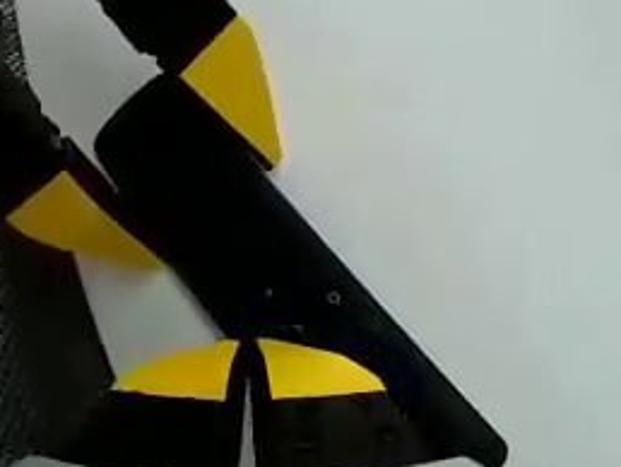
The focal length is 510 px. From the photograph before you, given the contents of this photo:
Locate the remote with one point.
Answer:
[314,282]

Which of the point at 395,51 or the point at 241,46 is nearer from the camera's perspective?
the point at 241,46

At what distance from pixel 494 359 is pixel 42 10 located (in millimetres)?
208

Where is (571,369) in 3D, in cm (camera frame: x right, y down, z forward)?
(7.8, 4.5, 13.6)

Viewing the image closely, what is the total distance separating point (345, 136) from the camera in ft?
0.506

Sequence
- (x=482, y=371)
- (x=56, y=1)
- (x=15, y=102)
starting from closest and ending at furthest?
(x=15, y=102)
(x=482, y=371)
(x=56, y=1)

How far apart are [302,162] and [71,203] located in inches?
2.73

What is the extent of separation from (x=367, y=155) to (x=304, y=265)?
0.131 ft

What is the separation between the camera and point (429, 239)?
0.481ft

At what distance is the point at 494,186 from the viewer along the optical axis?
0.147m

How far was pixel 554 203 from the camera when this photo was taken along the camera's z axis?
0.144m

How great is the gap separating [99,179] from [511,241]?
0.398 feet

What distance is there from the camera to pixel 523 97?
0.492 feet

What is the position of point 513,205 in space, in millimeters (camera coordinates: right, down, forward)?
(61, -6, 145)

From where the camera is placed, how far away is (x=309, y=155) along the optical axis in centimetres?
15.4

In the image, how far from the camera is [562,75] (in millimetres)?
150

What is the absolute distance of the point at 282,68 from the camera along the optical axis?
160 millimetres

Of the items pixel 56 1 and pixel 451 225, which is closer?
pixel 451 225
